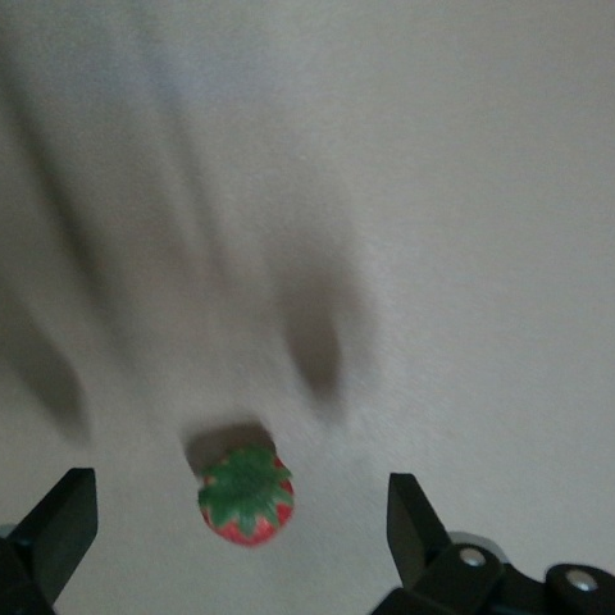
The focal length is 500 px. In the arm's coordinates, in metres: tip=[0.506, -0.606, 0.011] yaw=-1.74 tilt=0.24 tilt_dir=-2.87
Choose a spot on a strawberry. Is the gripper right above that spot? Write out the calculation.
Strawberry: at (246, 493)
Spot straight below the gripper: (243, 500)
Offset right in the picture ≈ 0.002 m
Offset up in the picture ≈ 0.002 m
Picture right, in the arm's axes = (cos(yaw), sin(yaw)) = (cos(-1.74), sin(-1.74)) = (-0.168, -0.986)
Picture up, in the arm's axes = (-sin(yaw), cos(yaw)) = (0.986, -0.168)
Move = offset right * picture right + offset up * picture up = 0.002 * (-0.168, -0.986) + 0.002 * (0.986, -0.168) = (0.002, -0.002) m
Goal = tip + move = (0.506, -0.606) + (0.002, -0.002) = (0.508, -0.608) m
Distance to move = sqrt(0.002^2 + (-0.002)^2) = 0.003 m
Lined up (within 0.02 m)? 0.003 < 0.02, so yes
